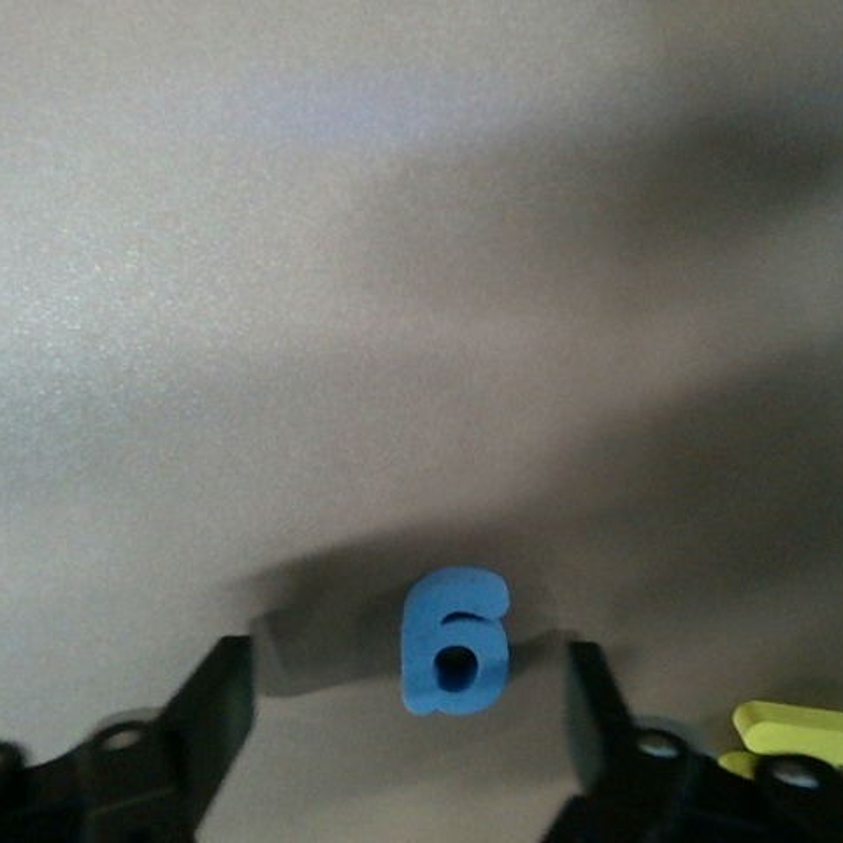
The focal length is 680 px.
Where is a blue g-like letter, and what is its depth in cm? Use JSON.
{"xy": [452, 640], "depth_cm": 14.4}
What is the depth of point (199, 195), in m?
0.129
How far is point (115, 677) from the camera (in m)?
0.156
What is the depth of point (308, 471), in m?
0.144
